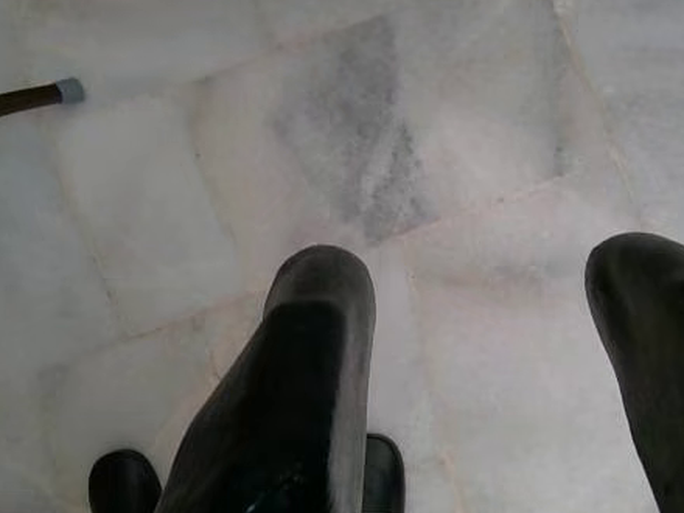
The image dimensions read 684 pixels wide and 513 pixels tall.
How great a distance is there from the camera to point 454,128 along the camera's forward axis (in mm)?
683

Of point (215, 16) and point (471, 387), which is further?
point (215, 16)

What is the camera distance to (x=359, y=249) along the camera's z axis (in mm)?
676

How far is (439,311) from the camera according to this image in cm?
65.6

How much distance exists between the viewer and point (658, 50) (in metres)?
0.67

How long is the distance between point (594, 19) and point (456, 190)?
0.25 metres

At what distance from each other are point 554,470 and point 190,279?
1.411 feet

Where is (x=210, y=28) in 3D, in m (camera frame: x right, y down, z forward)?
(-0.148, -0.260, 0.736)

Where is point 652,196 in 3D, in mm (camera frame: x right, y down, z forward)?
(335, -65, 647)

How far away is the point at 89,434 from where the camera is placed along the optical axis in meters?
0.69

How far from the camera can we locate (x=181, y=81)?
0.73 m

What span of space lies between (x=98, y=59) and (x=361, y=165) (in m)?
0.33

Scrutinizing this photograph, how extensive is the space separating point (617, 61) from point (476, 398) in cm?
40.4

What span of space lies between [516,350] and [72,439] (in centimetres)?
47.5

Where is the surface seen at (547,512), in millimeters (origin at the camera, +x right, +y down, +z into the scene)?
(208, 259, 613)

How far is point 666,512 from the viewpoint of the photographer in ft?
0.27

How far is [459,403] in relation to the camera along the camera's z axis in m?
0.64

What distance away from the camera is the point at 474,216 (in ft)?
2.18

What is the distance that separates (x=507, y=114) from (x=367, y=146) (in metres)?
0.16

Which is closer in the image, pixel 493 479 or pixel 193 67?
pixel 493 479
